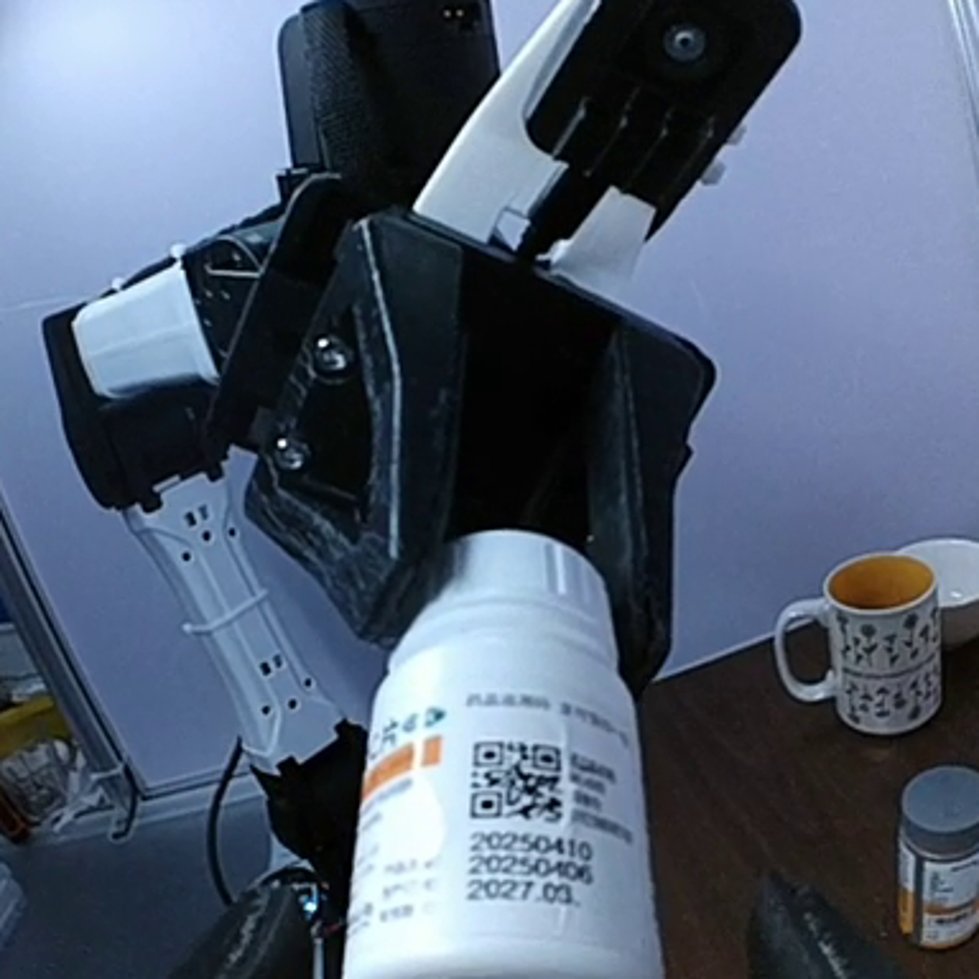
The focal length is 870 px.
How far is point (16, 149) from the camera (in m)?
0.604
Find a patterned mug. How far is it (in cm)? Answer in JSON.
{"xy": [891, 679], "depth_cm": 58.1}
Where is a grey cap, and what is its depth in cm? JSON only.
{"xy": [947, 806], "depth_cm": 39.4}
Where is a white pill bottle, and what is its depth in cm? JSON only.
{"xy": [498, 893], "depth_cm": 7.2}
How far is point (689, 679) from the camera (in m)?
0.758
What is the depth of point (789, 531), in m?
0.819
